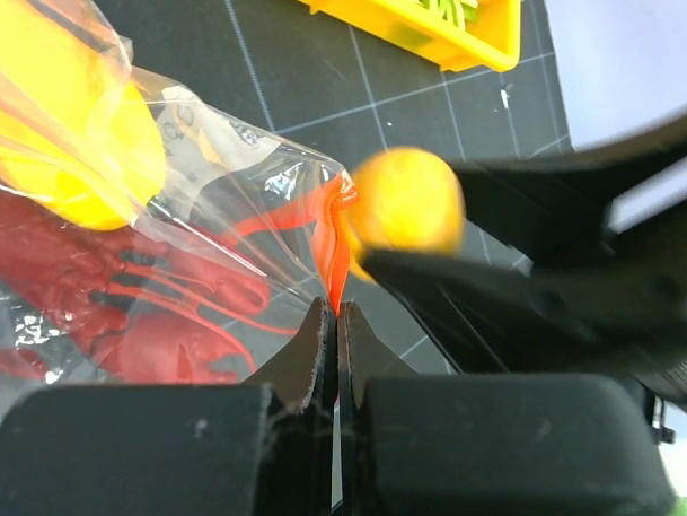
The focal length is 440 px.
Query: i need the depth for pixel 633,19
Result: about 0.539 metres
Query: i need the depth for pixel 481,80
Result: about 0.473 metres
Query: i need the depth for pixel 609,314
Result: about 0.131 metres
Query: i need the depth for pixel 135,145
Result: about 0.202 metres
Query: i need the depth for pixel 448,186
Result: about 0.186 metres
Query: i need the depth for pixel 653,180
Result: about 0.173 metres
